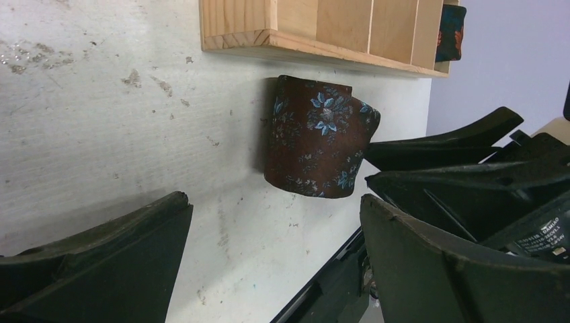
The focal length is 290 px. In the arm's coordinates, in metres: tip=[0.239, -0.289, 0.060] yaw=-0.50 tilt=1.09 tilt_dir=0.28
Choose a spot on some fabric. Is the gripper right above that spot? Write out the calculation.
Fabric: at (325, 122)
Spot straight below the gripper: (209, 181)
Offset right in the image ≈ 0.046 m
Offset up in the image ≈ 0.037 m
Image right, in the arm's axes = (cos(yaw), sin(yaw)) = (cos(-0.50), sin(-0.50)) = (0.878, -0.479)
Image up, in the arm's axes = (-sin(yaw), cos(yaw)) = (0.479, 0.878)
Move = offset right × image right + offset up × image up = 0.046 × (0.878, -0.479) + 0.037 × (0.479, 0.878) = (0.058, 0.010) m
Goal = tip + move = (0.239, -0.289) + (0.058, 0.010) = (0.297, -0.279) m
Distance to move = √(0.058² + 0.010²) = 0.059 m
Lined up (within 0.02 m)? 0.059 ≥ 0.02, so no
